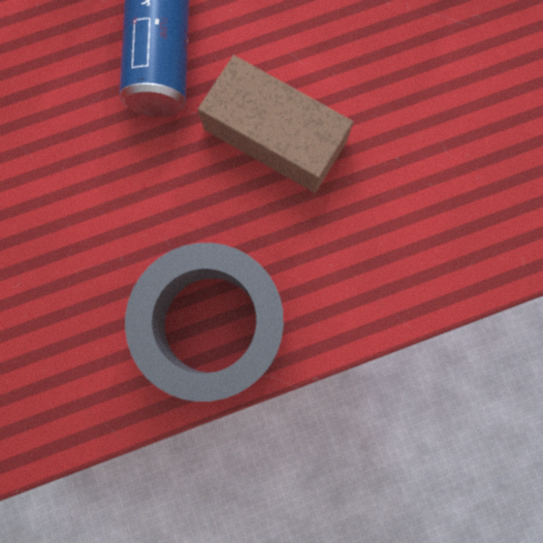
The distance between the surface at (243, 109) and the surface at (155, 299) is 0.164 meters.
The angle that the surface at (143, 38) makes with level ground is 7°.
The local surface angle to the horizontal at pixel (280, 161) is 89°.
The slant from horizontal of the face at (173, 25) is 44°.
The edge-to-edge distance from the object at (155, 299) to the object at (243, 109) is 0.081 meters.
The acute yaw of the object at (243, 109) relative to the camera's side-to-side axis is 31°.
